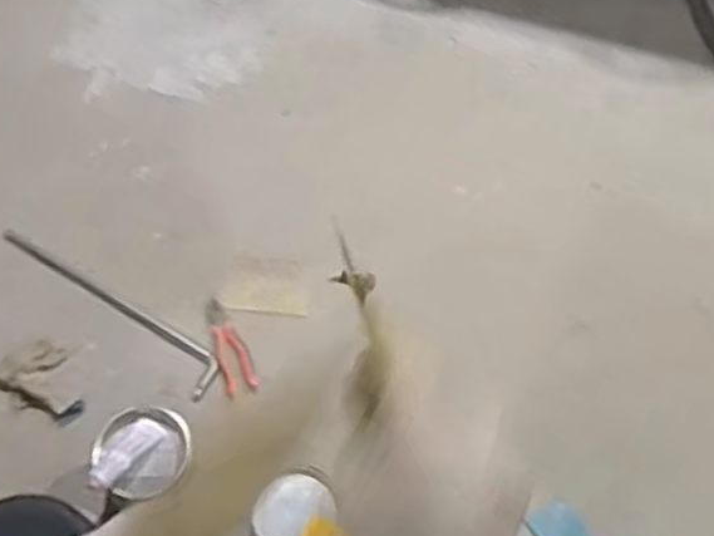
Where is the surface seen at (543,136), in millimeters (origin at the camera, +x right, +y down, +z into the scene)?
(363, -255, 1825)

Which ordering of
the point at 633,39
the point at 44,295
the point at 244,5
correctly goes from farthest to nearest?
1. the point at 633,39
2. the point at 244,5
3. the point at 44,295

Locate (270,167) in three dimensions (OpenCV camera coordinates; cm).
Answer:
(-17.1, -19.4, 178.0)

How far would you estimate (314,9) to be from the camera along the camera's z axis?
1.832 meters

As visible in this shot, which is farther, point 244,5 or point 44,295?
point 244,5

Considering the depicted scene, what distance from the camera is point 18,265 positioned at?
1.675 meters

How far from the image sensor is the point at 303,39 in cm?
181.1

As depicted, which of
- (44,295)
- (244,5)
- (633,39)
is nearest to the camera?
(44,295)

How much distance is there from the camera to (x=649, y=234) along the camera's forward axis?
1.752 m

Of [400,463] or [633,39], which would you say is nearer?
[400,463]

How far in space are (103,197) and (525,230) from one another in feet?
2.655

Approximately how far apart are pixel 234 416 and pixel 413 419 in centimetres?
38.4

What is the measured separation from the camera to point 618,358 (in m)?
1.689

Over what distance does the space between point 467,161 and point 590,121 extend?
9.83 inches

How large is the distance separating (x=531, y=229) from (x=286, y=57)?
1.908 feet

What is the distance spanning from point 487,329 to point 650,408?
0.325 metres

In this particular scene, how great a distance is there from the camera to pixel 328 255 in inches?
68.95

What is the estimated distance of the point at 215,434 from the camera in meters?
1.524

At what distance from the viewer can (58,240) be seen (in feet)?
5.549

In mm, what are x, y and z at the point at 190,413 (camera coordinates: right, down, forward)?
(-283, 246, 1515)

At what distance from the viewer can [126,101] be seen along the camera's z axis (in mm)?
1727

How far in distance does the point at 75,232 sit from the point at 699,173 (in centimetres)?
117.6
